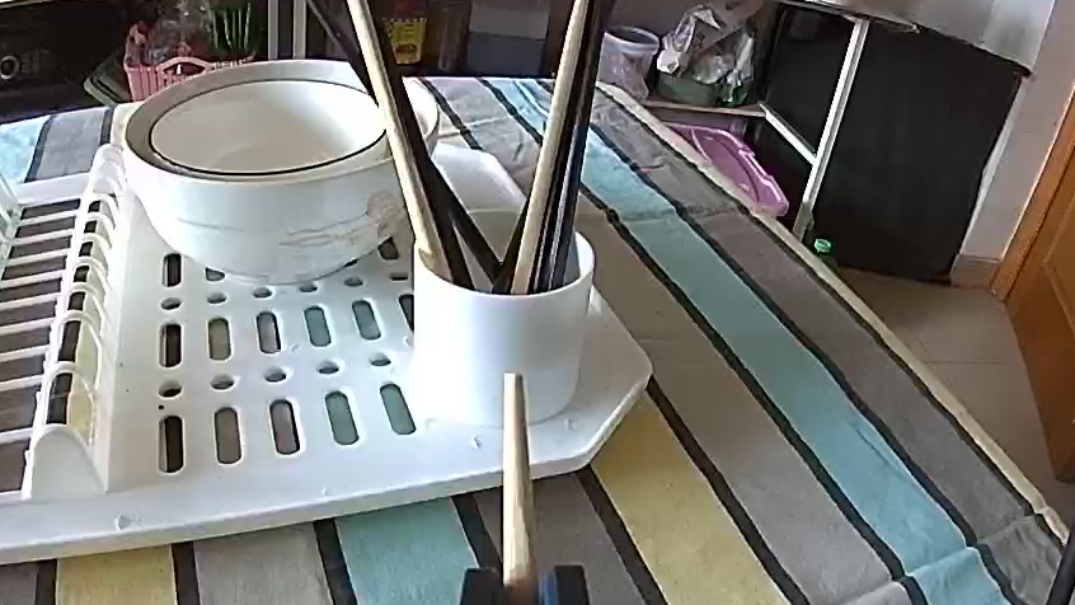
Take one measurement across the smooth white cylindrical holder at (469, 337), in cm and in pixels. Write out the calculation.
Actual size ≈ 6.5 cm
Edges: (413, 328), (585, 333)
Size in pixels = √((585 − 413)² + (333 − 328)²) = 172 px
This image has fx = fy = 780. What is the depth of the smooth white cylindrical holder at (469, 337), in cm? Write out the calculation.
Depth = focal length × actual size ÷ size in pixels = 780 × 6.5 ÷ 172 = 29.5 cm
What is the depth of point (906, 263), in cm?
193.9
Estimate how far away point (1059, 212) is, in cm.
168.8
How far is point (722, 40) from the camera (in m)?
1.549
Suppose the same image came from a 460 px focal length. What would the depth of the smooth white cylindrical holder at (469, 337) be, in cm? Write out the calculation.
Depth = focal length × actual size ÷ size in pixels = 460 × 6.5 ÷ 172 = 17.4 cm
